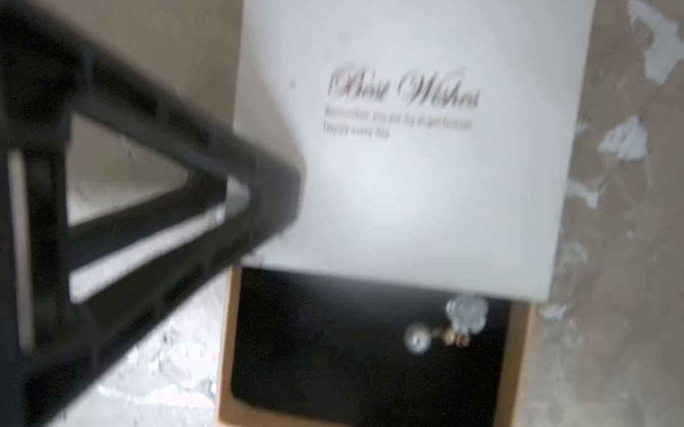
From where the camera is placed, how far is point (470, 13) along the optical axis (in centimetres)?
11.9

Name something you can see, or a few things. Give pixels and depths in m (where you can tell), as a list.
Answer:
- drawer (341,383)
- jewelry box (413,32): 0.118 m

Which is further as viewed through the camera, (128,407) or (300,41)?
(128,407)

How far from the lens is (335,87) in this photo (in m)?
0.118

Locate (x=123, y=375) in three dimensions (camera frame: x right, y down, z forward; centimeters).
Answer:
(-8.7, 6.0, 15.3)

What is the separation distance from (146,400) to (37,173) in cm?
12.5

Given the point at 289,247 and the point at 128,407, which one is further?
the point at 128,407

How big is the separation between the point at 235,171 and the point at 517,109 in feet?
0.247

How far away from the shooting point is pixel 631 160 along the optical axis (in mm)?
158

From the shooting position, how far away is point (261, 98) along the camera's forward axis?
11.7cm

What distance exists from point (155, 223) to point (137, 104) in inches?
2.23

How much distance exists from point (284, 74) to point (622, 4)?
0.388 ft

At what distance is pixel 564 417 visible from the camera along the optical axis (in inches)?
6.25

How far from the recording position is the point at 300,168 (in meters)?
0.118

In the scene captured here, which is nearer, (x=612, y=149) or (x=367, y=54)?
(x=367, y=54)

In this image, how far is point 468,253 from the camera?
0.394 ft

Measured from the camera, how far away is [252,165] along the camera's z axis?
0.328 feet

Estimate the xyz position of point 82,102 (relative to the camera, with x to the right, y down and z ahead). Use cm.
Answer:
(-4.0, -1.6, 6.1)
